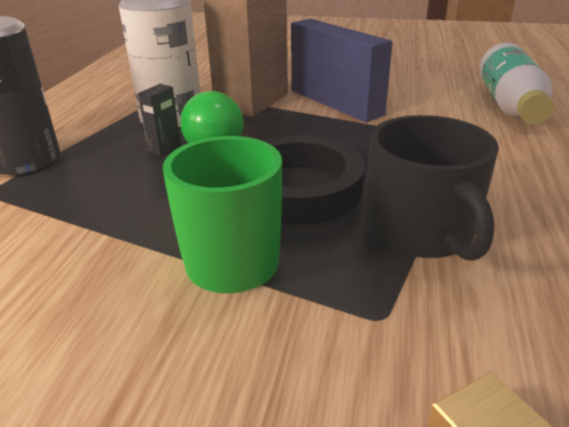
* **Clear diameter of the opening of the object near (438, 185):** 7 cm
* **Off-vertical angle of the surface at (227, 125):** 14 deg
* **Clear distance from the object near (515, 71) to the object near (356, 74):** 11 cm
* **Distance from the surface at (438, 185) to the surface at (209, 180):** 15 cm
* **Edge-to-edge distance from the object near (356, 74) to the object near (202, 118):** 13 cm
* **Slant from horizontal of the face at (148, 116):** 89 deg
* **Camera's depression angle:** 34 deg
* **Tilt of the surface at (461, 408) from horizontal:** 0 deg
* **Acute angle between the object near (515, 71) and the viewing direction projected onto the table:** 6 deg
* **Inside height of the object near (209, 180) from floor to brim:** 7 cm
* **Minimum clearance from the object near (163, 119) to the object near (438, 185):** 20 cm
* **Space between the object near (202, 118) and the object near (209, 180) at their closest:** 11 cm
